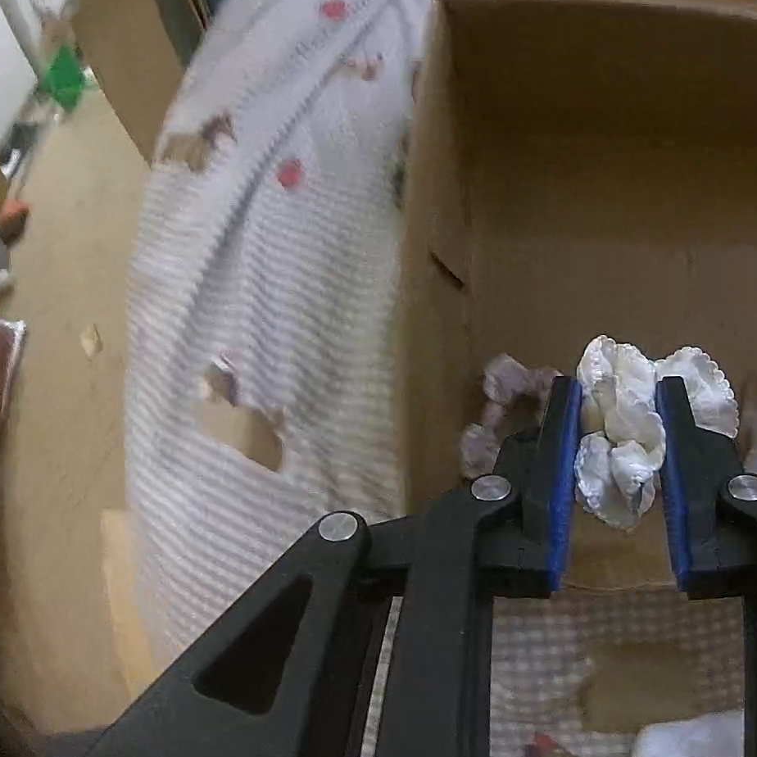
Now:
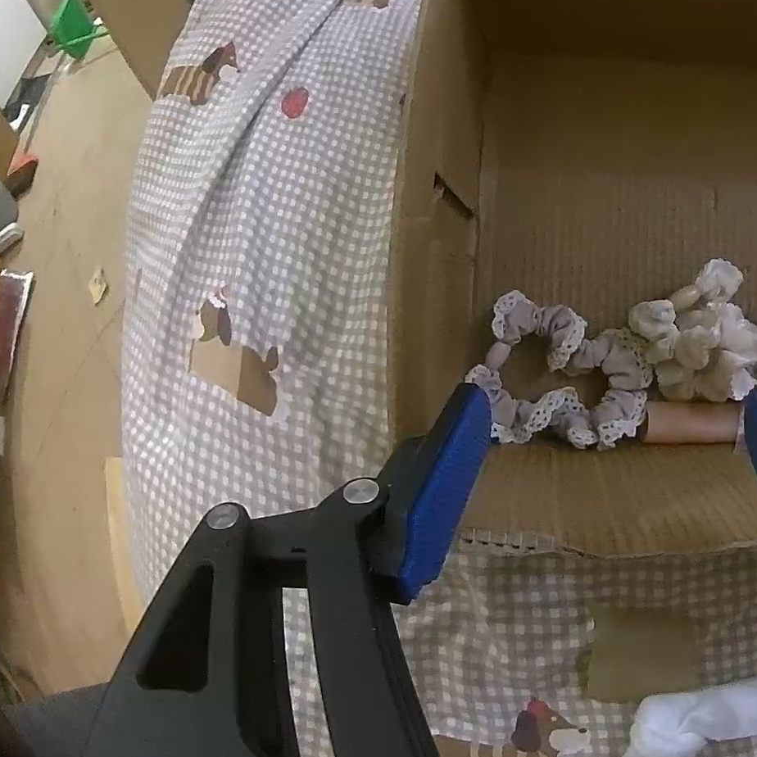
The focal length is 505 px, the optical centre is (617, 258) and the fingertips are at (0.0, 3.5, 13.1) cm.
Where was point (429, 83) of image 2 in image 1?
[423, 165]
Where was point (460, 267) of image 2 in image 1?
[454, 334]
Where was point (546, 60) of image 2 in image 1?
[528, 137]
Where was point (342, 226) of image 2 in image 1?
[340, 294]
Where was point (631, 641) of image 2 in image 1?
[628, 674]
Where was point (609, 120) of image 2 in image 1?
[588, 193]
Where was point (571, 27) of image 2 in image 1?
[549, 109]
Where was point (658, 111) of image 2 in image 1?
[634, 183]
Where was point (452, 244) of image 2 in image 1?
[446, 313]
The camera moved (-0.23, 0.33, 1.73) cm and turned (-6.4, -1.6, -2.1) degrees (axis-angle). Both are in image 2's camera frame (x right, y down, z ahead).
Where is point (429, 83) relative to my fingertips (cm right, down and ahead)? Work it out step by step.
In image 1: (423, 165)
Lens distortion: too large to triangulate
Depth by eye ~ 12.2 cm
Right of the camera ~ -5.0 cm
Down from the camera ~ -4.7 cm
From the fingertips = (right, down, depth) - fingertips = (-5.0, -4.7, 12.2) - (0.0, 3.5, 13.1) = (-5.0, -8.2, -0.9) cm
Between the fingers? no
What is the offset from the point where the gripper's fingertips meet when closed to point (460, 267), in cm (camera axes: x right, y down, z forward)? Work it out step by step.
In image 1: (454, 334)
Lens distortion: too large to triangulate
Depth by eye ~ 18.0 cm
Right of the camera ~ -5.8 cm
Down from the camera ~ 0.3 cm
From the fingertips = (right, down, depth) - fingertips = (-5.8, 0.3, 18.0) - (0.0, 3.5, 13.1) = (-5.8, -3.2, 4.9) cm
Between the fingers? no
